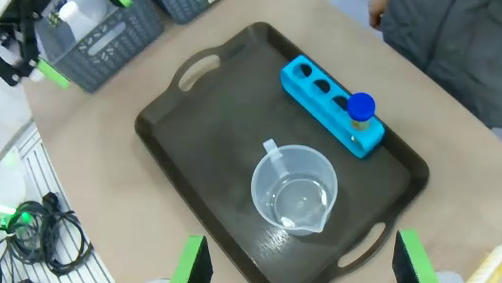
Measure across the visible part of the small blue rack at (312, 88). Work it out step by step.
Real span ~ 17.1 cm
Edges: (288, 64), (375, 145)
Span in pixels = sqrt((375 - 288)**2 + (145 - 64)**2) = 119 px
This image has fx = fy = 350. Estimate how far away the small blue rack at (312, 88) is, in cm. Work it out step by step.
Distance = focal length * real span / span in pixels = 350 * 17.1 / 119 = 50.3 cm
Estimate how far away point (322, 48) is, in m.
0.579
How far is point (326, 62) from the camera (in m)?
0.567
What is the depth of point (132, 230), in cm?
49.1
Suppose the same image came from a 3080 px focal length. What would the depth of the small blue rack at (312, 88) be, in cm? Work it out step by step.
Distance = focal length * real span / span in pixels = 3080 * 17.1 / 119 = 442.6 cm
